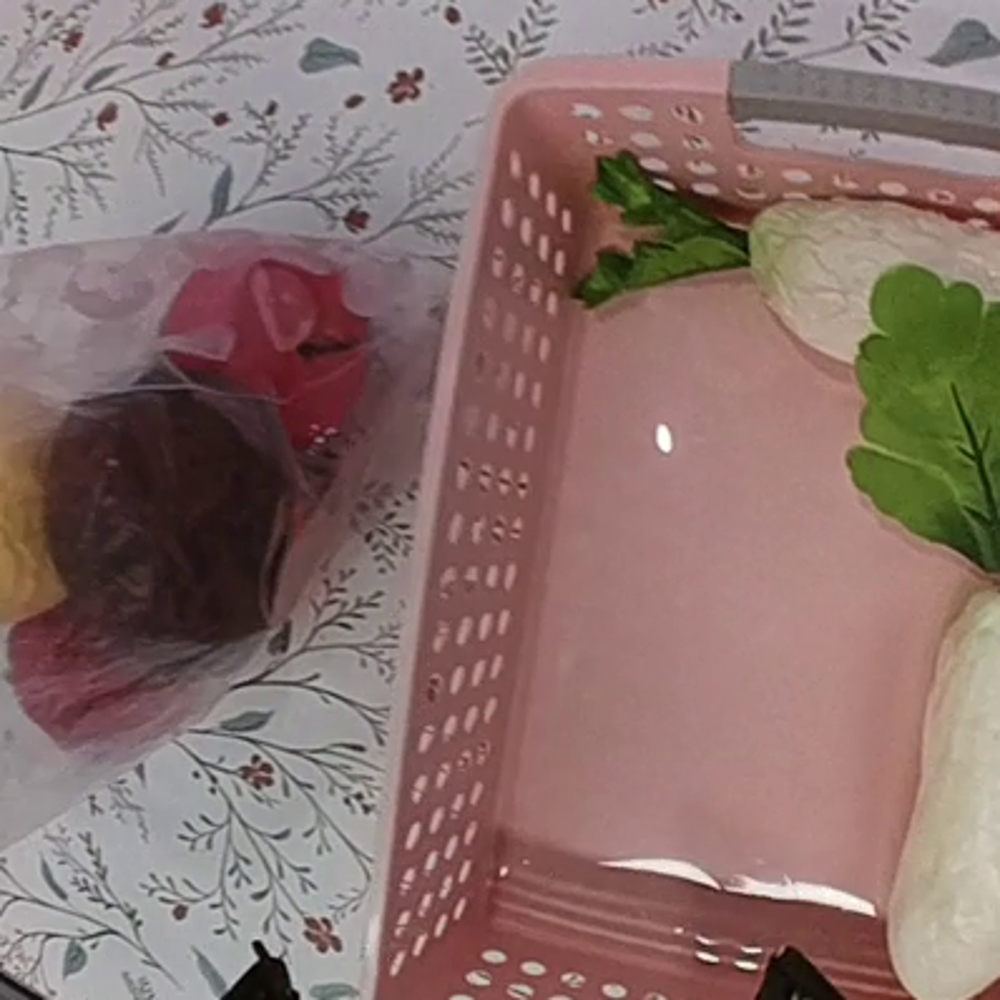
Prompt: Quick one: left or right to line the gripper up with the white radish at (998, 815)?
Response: right

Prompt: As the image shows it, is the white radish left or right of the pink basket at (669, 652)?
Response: right

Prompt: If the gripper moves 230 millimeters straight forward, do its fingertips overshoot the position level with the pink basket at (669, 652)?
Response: yes

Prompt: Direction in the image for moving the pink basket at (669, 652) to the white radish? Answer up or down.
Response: down

